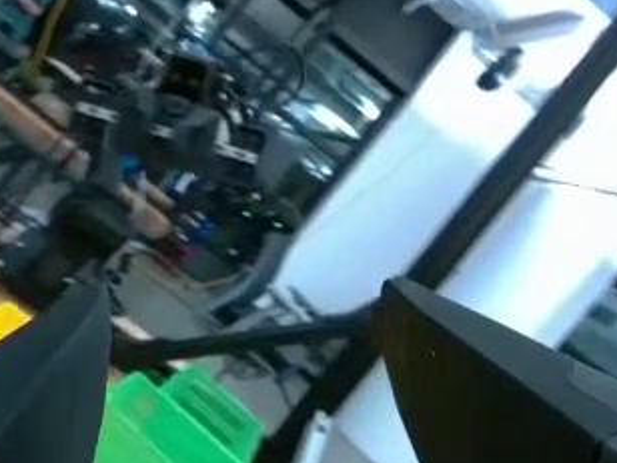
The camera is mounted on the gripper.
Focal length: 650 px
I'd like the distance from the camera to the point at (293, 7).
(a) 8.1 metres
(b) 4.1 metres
(b)
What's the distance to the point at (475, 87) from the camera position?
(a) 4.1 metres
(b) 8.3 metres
(a)
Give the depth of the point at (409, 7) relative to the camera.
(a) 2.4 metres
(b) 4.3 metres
(b)
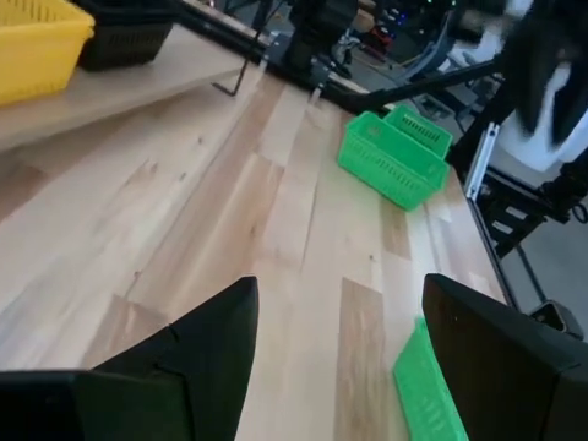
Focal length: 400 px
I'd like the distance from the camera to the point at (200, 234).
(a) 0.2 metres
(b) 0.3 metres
(b)
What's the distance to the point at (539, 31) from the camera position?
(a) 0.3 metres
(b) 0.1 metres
(a)
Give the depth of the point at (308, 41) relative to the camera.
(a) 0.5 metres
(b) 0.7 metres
(b)
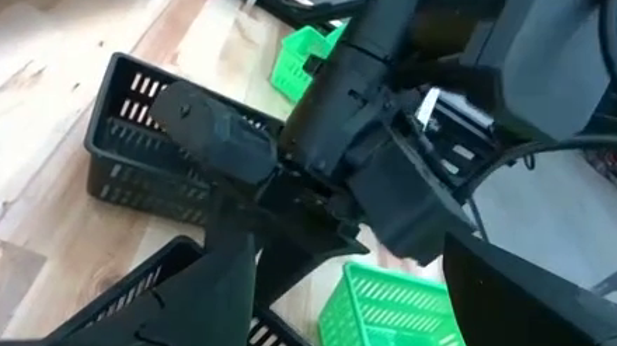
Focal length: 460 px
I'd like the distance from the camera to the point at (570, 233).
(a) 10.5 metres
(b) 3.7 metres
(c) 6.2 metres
(b)
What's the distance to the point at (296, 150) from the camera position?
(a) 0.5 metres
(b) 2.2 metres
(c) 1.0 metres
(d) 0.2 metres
(d)
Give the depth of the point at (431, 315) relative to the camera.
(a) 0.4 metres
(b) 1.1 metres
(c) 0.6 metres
(a)
